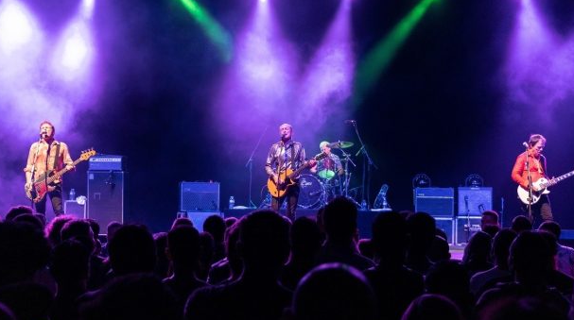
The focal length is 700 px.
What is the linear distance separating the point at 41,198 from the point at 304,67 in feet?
21.9

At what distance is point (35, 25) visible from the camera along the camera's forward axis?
15.6 metres

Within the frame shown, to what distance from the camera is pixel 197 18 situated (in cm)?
1604

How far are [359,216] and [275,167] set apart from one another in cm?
188

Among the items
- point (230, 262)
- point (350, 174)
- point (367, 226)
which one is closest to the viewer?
point (230, 262)

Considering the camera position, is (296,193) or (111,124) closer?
(296,193)

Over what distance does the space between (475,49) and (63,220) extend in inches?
467

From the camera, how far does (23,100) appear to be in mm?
15841

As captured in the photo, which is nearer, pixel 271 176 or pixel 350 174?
pixel 271 176

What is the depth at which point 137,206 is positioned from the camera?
16.4 m

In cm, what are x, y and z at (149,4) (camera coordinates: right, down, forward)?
(-311, -354, 1586)

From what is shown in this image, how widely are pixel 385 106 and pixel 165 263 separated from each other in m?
11.6

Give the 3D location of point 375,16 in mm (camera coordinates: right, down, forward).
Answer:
(2042, -3302, 15880)

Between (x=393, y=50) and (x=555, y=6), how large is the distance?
3712mm

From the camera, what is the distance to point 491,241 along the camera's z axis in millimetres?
5671

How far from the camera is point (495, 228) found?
6.50m

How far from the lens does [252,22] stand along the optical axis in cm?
1609

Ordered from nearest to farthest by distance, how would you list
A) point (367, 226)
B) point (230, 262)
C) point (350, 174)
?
point (230, 262), point (367, 226), point (350, 174)

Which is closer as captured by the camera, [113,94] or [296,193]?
[296,193]

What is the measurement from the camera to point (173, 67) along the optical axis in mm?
16282

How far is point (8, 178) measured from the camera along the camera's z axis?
15.9m

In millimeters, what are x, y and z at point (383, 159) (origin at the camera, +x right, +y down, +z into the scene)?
(2264, -22, 16258)

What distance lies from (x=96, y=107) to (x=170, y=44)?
221 centimetres
